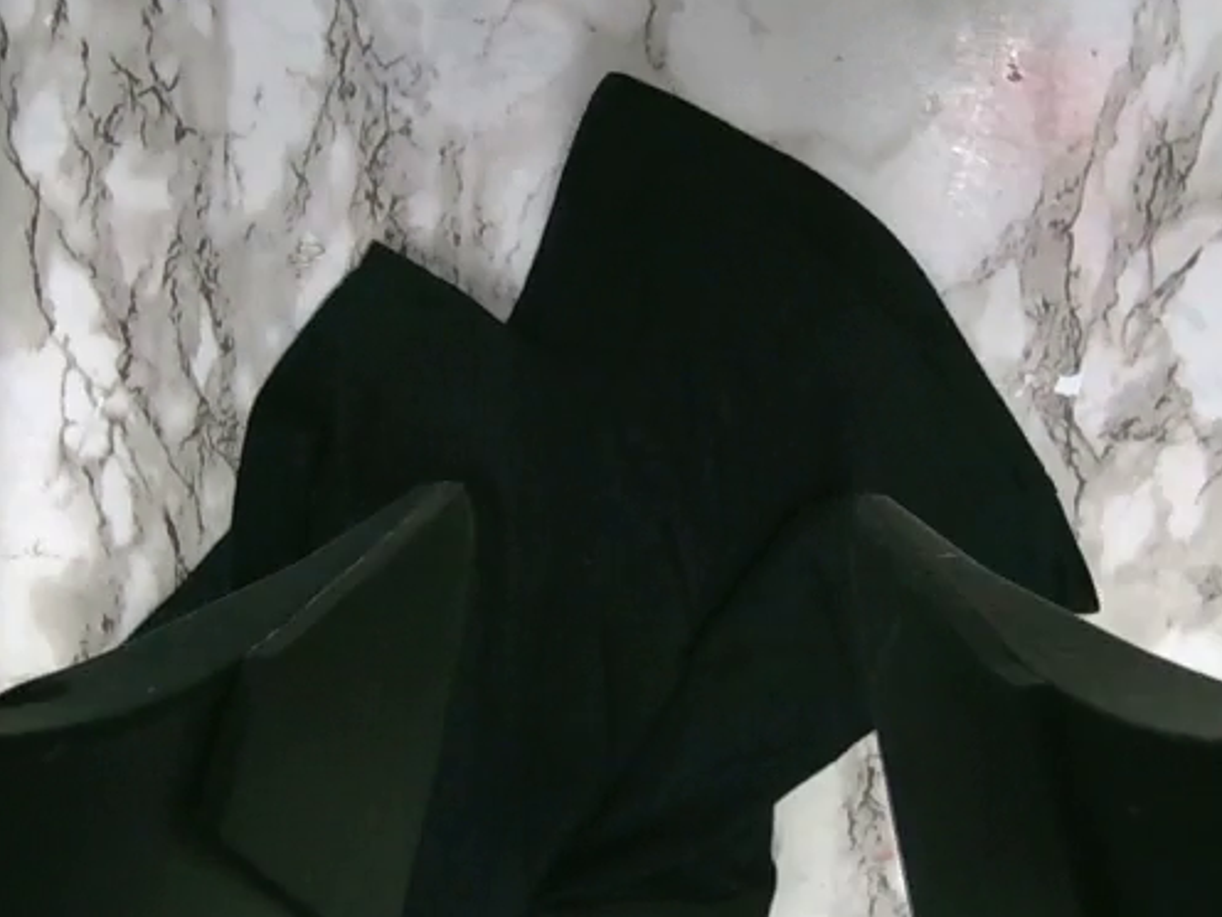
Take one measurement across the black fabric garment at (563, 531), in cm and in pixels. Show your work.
Real size ≈ 17.9 cm
Edge pixels: (322, 307), (816, 767)
Apparent size = sqrt((816 - 322)^2 + (767 - 307)^2) = 675 px
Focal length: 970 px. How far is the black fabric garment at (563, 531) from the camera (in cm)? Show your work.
Depth = focal length * real size / apparent size = 970 * 17.9 / 675 = 25.7 cm
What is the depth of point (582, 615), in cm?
25.0
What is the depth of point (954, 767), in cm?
9.3
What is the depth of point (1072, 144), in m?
0.246
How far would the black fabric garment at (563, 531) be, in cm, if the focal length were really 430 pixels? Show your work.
Depth = focal length * real size / apparent size = 430 * 17.9 / 675 = 11.4 cm
